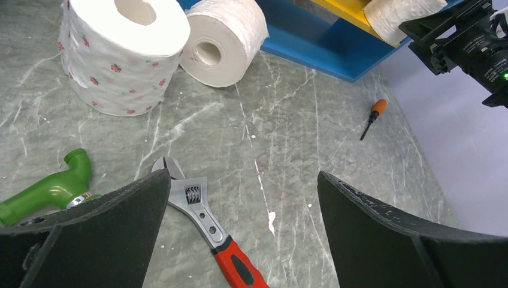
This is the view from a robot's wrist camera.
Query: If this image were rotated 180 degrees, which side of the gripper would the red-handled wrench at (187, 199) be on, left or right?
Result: Right.
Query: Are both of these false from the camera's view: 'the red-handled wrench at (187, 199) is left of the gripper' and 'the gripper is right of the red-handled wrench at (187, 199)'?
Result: No.
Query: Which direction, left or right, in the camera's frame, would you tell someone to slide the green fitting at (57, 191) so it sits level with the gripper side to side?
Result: Right.
